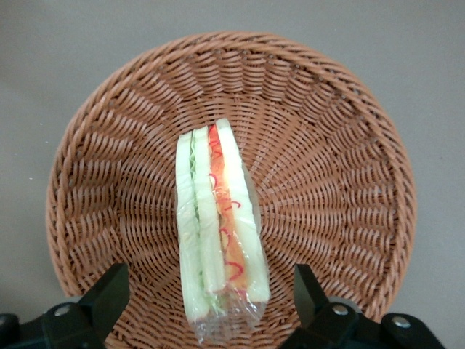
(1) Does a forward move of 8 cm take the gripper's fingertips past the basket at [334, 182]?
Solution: nope
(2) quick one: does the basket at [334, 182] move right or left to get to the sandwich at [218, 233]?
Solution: left
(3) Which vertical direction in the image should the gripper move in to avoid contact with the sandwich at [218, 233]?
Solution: down
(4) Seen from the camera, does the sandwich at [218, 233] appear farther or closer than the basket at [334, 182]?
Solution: closer
